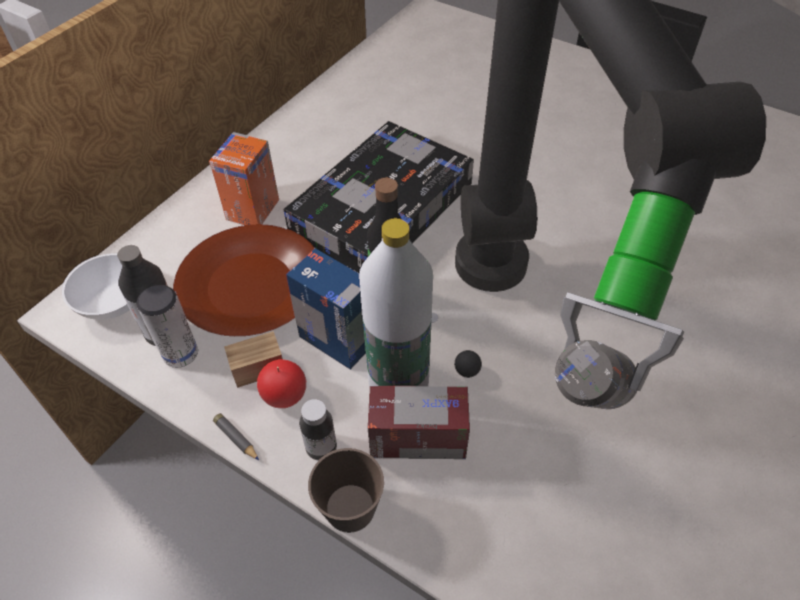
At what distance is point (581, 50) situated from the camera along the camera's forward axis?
5.088 ft

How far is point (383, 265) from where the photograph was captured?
79.7cm

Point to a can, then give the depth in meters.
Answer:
(167,325), 0.956 meters

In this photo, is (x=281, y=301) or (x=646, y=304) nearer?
(x=646, y=304)

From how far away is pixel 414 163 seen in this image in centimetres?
122.8

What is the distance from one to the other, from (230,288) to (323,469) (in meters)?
0.387

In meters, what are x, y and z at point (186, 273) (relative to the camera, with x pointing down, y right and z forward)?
(-0.043, -0.343, 1.129)

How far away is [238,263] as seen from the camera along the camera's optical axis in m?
1.159

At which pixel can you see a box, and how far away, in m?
(418, 422), 0.882 m

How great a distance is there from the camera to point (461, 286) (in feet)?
3.703

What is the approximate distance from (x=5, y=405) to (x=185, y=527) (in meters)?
0.611

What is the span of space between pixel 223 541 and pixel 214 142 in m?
0.890

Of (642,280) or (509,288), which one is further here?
(509,288)

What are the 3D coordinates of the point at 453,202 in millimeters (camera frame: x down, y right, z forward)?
(-174, 95, 1251)

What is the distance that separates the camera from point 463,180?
1.241m

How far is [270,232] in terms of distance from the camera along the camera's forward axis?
1183 mm

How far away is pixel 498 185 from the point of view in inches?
38.34

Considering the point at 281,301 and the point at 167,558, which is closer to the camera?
the point at 281,301

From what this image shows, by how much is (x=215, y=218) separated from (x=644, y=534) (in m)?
0.843
